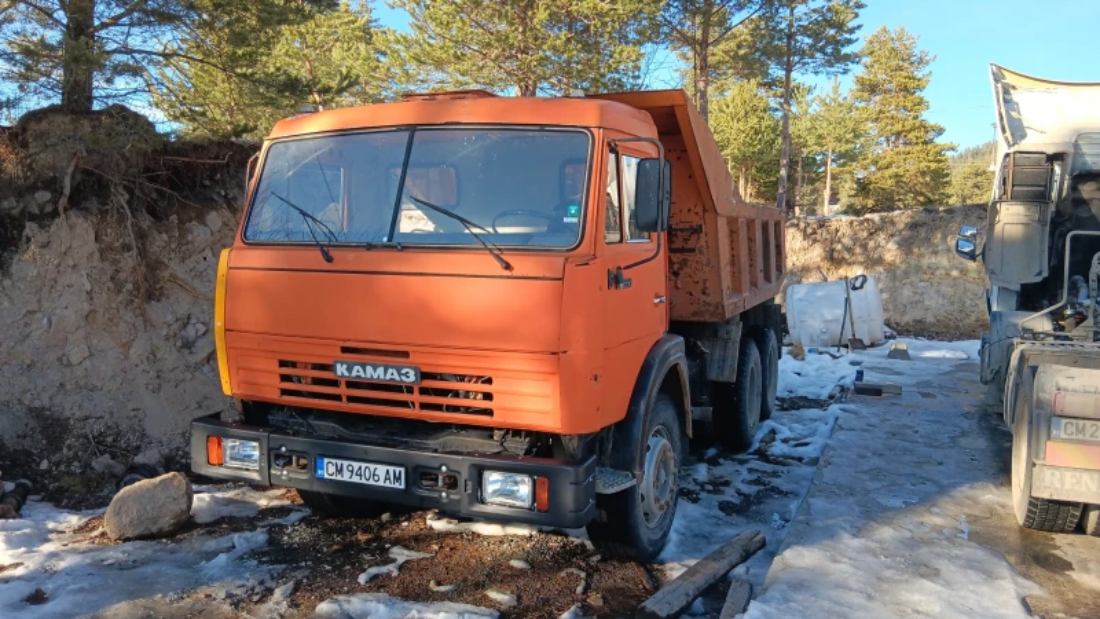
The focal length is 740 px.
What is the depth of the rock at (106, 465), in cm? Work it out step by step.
Endpoints: (94, 459), (120, 475)
Actual size ~ 26.4 cm
Apparent size = sqrt((120 - 94)**2 + (475 - 459)**2) = 31 px
Distance from the camera = focal length * actual size / apparent size = 740 * 26.4 / 31 = 630.2 cm
